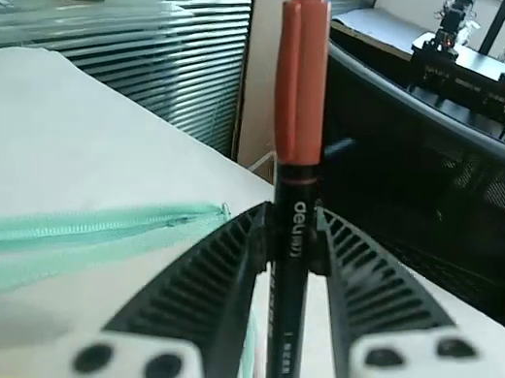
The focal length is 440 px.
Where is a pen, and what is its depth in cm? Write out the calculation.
Location: (302, 62)
Edges: (274, 183), (316, 186)
Size in the image = √((316 - 274)² + (186 - 183)²) = 42 px
Physical size ≈ 1.2 cm
Distance from the camera = focal length · physical size / size in the image = 440 · 1.2 / 42 = 12.6 cm
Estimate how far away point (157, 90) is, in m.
1.036
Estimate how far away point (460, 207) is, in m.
0.624
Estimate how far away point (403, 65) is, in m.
1.553
